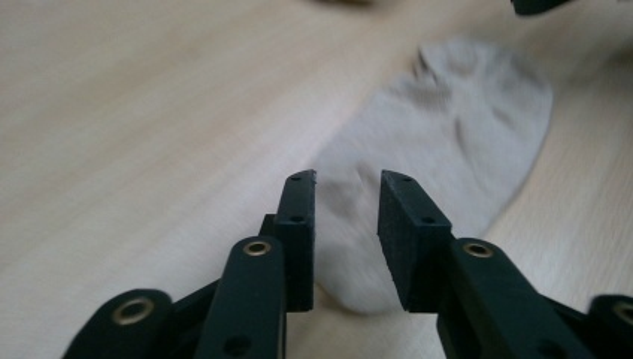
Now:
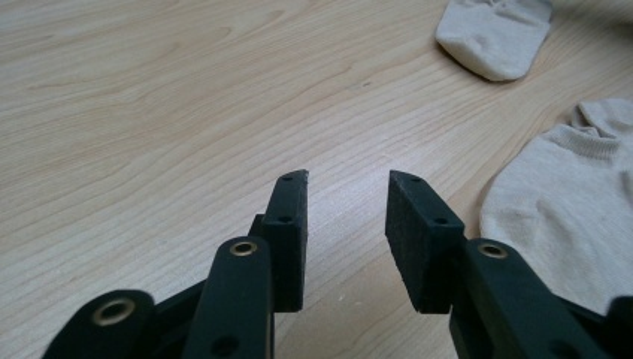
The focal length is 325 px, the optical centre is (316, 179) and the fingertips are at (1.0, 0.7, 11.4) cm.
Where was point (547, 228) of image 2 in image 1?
[370, 193]
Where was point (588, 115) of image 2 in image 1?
[427, 60]
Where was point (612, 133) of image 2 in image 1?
[449, 78]
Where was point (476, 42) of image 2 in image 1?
out of view
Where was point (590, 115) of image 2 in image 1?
[428, 60]
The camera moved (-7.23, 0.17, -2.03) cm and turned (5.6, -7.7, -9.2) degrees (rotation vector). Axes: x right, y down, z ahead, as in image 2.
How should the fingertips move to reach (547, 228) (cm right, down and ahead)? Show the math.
In image 1: (370, 193)
Lens distortion: small
With the camera's turn undone = (370, 193) rotated by (-5.6, 7.7, 9.2) degrees = (411, 238)
Shift in x = 411 - 547 = -136 px
Pixels from centre = 411 - 316 = 95 px
Depth = (focal length * move right - pixels from centre * move ahead) / shift = (325 * (-7.23) - 95 * (-2.03)) / (-136) = (-2349.75 - (-192.85)) / (-136) = -2156.9 / (-136) = 15.9 cm
Right of the camera = (x - centre x) * depth / focal length = (547 - 316) * 15.9 / 325 = 11.3 cm
Down from the camera = (y - centre y) * depth / focal length = (228 - 179) * 15.9 / 325 = 2.4 cm
From the fingertips = (right, down, depth) - fingertips = (11.3, 2.4, 15.9) - (1.0, 0.7, 11.4) = (10.3, 1.7, 4.5) cm
Would the fingertips close on that exact spot? no
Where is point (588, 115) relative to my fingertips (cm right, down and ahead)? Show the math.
In image 1: (427, 60)
Lens distortion: small
With the camera's turn undone = (427, 60) rotated by (-5.6, 7.7, 9.2) degrees = (490, 112)
Shift in x = 490 - 588 = -98 px
Pixels from centre = 490 - 316 = 174 px
Depth = (focal length * move right - pixels from centre * move ahead) / shift = (325 * (-7.23) - 174 * (-2.03)) / (-98) = (-2349.75 - (-353.22)) / (-98) = -1996.53 / (-98) = 20.4 cm
Right of the camera ≈ 17.3 cm
Down from the camera ≈ -4.1 cm
From the fingertips = (right, down, depth) - fingertips = (17.3, -4.1, 20.4) - (1.0, 0.7, 11.4) = (16.3, -4.8, 9.0) cm
Would the fingertips close on that exact spot? no
